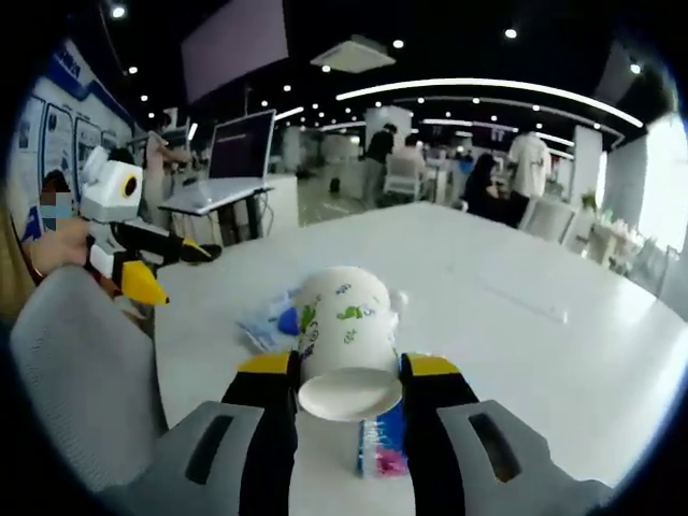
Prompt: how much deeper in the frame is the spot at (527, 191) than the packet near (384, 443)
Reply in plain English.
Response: Measured from the camera, the spot at (527, 191) sits behind the packet near (384, 443) by 159.2 centimeters.

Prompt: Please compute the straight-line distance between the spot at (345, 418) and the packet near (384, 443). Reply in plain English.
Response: The vector from the spot at (345, 418) to the packet near (384, 443) has a length of 11.8 centimeters.

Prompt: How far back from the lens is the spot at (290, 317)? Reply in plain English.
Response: The estimated depth of the spot at (290, 317) from the camera is 31.8 centimeters.

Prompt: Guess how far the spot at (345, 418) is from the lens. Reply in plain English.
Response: From the viewpoint of this photo, the spot at (345, 418) is 9.6 centimeters away.

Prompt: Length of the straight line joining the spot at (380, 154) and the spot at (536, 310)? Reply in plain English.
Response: In the real scene, the spot at (380, 154) and the spot at (536, 310) are separated by 340.0 centimeters, point to point.

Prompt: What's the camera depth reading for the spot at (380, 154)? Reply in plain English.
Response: Relative to the camera, the spot at (380, 154) sits at a depth of 329.1 centimeters.

